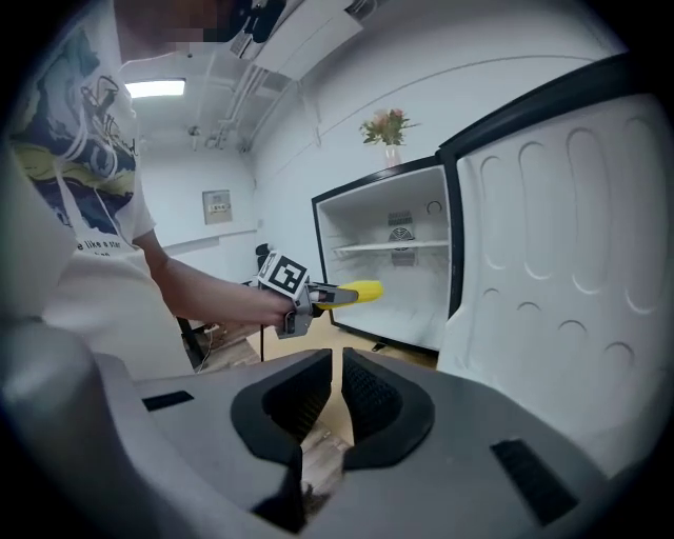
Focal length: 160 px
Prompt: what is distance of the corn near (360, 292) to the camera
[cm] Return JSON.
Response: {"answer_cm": 34.5}

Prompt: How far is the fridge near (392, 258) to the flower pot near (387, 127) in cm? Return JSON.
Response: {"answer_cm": 44.7}

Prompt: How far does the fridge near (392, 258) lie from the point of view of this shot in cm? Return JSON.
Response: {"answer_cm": 57.4}

